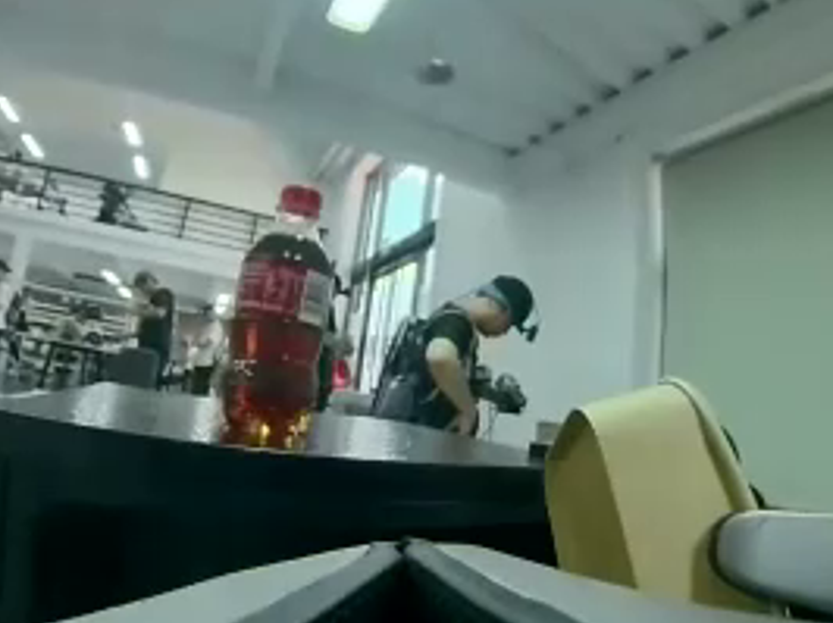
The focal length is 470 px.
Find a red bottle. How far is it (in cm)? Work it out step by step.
Position in the image: (267, 374)
Endpoints: (237, 309), (323, 323)
Size in the image = sqrt((323 - 237)^2 + (323 - 309)^2) = 87 px
True size ≈ 5.3 cm
Depth = focal length * true size / size in the image = 470 * 5.3 / 87 = 28.6 cm
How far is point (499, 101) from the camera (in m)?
2.638
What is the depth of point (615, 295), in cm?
231.6
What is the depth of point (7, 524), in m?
0.164
